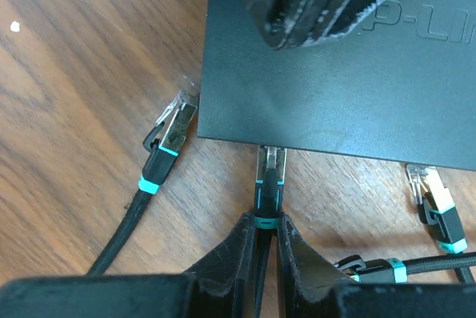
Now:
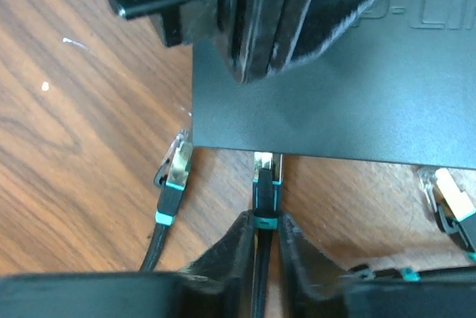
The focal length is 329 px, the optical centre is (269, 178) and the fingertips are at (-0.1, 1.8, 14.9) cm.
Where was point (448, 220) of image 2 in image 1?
[431, 213]
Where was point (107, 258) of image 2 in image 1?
[70, 235]
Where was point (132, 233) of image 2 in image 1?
[105, 208]
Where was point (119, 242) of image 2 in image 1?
[88, 217]
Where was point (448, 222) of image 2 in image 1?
[431, 214]
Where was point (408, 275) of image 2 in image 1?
[396, 264]
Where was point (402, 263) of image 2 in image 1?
[384, 252]
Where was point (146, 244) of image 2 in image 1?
[120, 218]
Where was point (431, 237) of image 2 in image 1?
[412, 228]
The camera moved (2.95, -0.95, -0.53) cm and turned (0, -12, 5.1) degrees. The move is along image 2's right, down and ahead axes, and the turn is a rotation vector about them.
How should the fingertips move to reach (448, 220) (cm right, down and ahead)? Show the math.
In image 1: (431, 213)
Lens distortion: small
With the camera's turn undone = (431, 213) rotated by (0, 12, -5.1) degrees = (531, 198)
Disparity in x = 531 - 448 = 83 px
Pixels from centre = 531 - 269 = 262 px
Depth = (focal length × move right - pixels from centre × move ahead) / disparity = (329 × 2.95 - 262 × (-0.53)) / 83 = (970.55 - (-138.86)) / 83 = 1109.41 / 83 = 13.4 cm
Right of the camera = (x - centre x) × depth / focal length = (448 - 269) × 13.4 / 329 = 7.3 cm
Down from the camera = (y - centre y) × depth / focal length = (220 - 178) × 13.4 / 329 = 1.7 cm
Offset = (right, down, depth) - fingertips = (7.3, 1.7, 13.4) - (-0.1, 1.8, 14.9) = (7.4, -0.1, -1.5) cm
Between the fingers? no
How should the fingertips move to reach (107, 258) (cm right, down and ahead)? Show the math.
In image 1: (70, 235)
Lens distortion: small
With the camera's turn undone = (70, 235) rotated by (0, 12, -5.1) degrees = (160, 243)
Disparity in x = 160 - 107 = 53 px
Pixels from centre = 160 - 269 = -109 px
Depth = (focal length × move right - pixels from centre × move ahead) / disparity = (329 × 2.95 - (-109) × (-0.53)) / 53 = (970.55 - 57.77) / 53 = 912.78 / 53 = 17.2 cm
Right of the camera = (x - centre x) × depth / focal length = (107 - 269) × 17.2 / 329 = -8.5 cm
Down from the camera = (y - centre y) × depth / focal length = (258 - 178) × 17.2 / 329 = 4.2 cm
Offset = (right, down, depth) - fingertips = (-8.5, 4.2, 17.2) - (-0.1, 1.8, 14.9) = (-8.4, 2.4, 2.3) cm
Between the fingers? no
